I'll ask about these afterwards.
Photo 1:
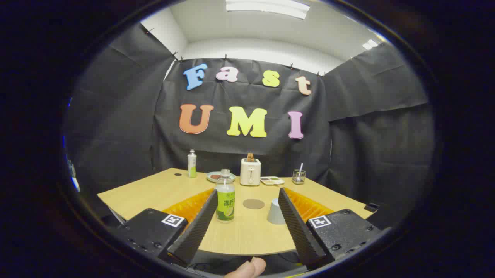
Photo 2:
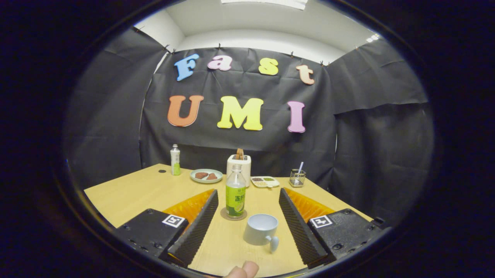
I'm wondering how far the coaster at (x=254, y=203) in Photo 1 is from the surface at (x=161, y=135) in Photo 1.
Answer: About 1022 mm.
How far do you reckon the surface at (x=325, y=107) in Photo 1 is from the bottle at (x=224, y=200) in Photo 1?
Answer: It's about 1382 mm.
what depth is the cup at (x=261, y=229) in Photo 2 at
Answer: It's roughly 207 mm from the lens.
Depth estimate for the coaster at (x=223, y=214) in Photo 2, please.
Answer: The camera is 359 mm from the coaster at (x=223, y=214) in Photo 2.
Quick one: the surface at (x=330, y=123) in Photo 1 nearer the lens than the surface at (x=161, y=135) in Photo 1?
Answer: no
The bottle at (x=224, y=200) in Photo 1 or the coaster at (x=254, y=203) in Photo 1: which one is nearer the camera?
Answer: Pretty sure it's the bottle.
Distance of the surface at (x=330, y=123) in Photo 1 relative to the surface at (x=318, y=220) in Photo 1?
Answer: The distance is about 1375 mm.
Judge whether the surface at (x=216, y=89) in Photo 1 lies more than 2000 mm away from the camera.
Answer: no
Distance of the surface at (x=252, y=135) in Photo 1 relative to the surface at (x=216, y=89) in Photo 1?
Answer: Around 610 mm, point to point.
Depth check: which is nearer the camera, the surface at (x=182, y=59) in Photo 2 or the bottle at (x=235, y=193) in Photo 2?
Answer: The bottle at (x=235, y=193) in Photo 2 is the nearer one.
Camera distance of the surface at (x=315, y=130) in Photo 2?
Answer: Maybe 972 mm.
